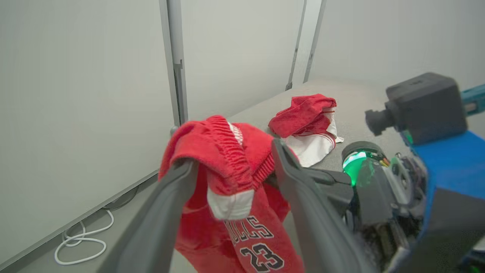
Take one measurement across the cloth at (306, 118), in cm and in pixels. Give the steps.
True size ≈ 15.0 cm
Edges: (291, 101), (332, 149)
Apparent size = √((332 - 291)² + (149 - 101)²) = 63 px
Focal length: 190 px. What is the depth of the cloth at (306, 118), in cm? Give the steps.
Distance from the camera = focal length × true size / apparent size = 190 × 15.0 / 63 = 45.2 cm
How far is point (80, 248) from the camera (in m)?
0.56
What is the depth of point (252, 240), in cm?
14.5
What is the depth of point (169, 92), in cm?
70.0
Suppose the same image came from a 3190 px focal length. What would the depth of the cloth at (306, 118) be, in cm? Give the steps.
Distance from the camera = focal length × true size / apparent size = 3190 × 15.0 / 63 = 759.5 cm
